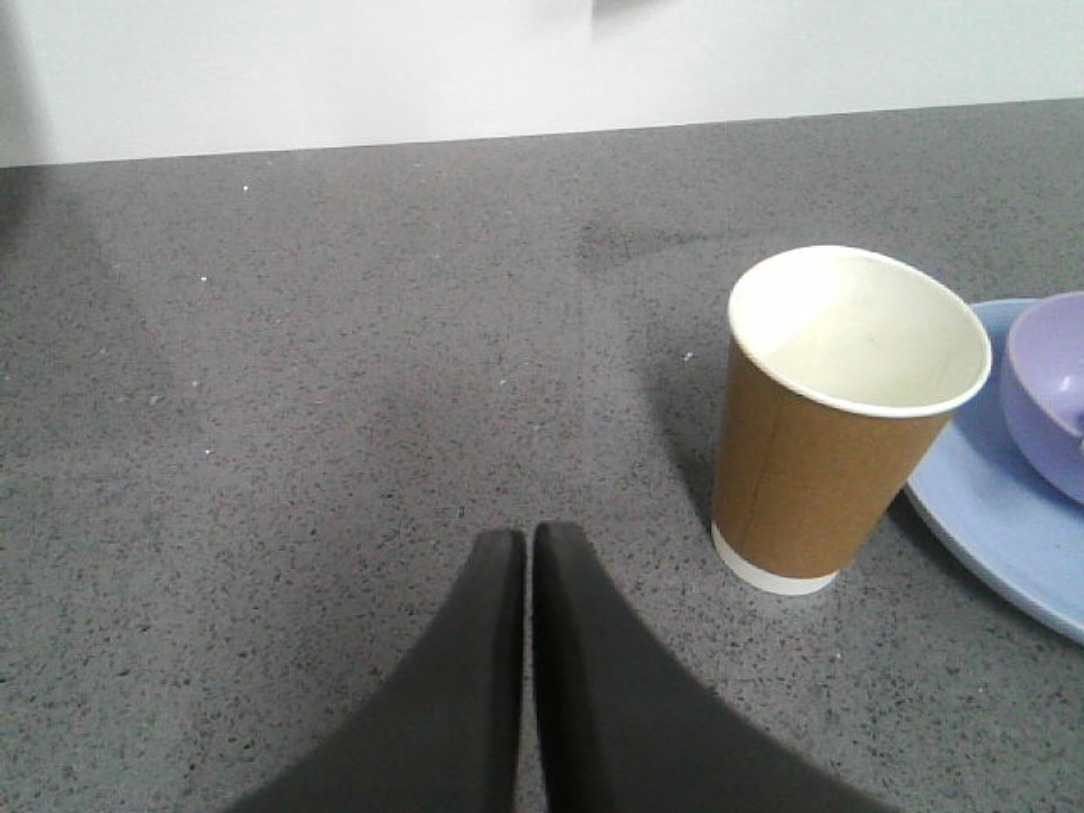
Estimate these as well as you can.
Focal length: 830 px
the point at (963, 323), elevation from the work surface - 12.3 centimetres.
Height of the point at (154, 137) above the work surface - 1.8 centimetres.
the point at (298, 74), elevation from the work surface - 6.2 centimetres.
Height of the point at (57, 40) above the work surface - 9.4 centimetres.
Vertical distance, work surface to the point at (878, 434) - 11.7 centimetres.
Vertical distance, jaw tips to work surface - 21.2 centimetres.
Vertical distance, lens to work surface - 31.7 centimetres.
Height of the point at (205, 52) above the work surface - 8.0 centimetres.
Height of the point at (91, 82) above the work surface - 6.4 centimetres.
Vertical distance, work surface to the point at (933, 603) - 0.0 centimetres.
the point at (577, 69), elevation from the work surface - 5.3 centimetres.
